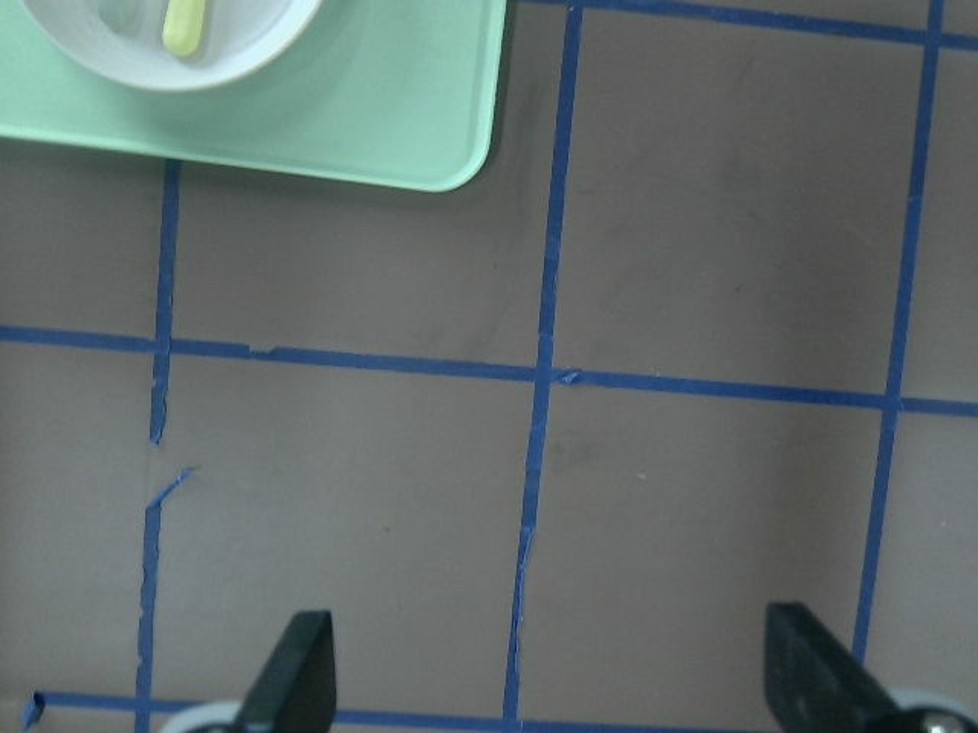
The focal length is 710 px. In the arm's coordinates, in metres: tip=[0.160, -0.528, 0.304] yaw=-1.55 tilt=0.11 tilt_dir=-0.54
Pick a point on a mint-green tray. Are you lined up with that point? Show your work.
Mint-green tray: at (382, 98)
Where the gripper would land: (489, 452)
Gap right in the image ≈ -0.061 m
Gap up in the image ≈ 0.224 m
Image right, in the arm's axes = (cos(yaw), sin(yaw)) = (cos(-1.55), sin(-1.55)) = (0.021, -1.000)
Image up, in the arm's axes = (-sin(yaw), cos(yaw)) = (1.000, 0.021)
Move = gap right · image right + gap up · image up = -0.061 · (0.021, -1.000) + 0.224 · (1.000, 0.021) = (0.223, 0.066) m
Target = tip + move = (0.160, -0.528) + (0.223, 0.066) = (0.383, -0.462) m
Length of the move = √(0.223² + 0.066²) = 0.233 m
Lined up (within 0.02 m)? 0.233 ≥ 0.02, so no
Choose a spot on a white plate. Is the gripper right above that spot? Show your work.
White plate: at (246, 31)
Where the gripper would land: (489, 452)
Gap right in the image ≈ -0.142 m
Gap up in the image ≈ 0.266 m
Image right, in the arm's axes = (cos(yaw), sin(yaw)) = (cos(-1.55), sin(-1.55)) = (0.021, -1.000)
Image up, in the arm's axes = (-sin(yaw), cos(yaw)) = (1.000, 0.021)
Move = gap right · image right + gap up · image up = -0.142 · (0.021, -1.000) + 0.266 · (1.000, 0.021) = (0.263, 0.148) m
Target = tip + move = (0.160, -0.528) + (0.263, 0.148) = (0.423, -0.380) m
Length of the move = √(0.263² + 0.148²) = 0.302 m
Lined up (within 0.02 m)? 0.302 ≥ 0.02, so no
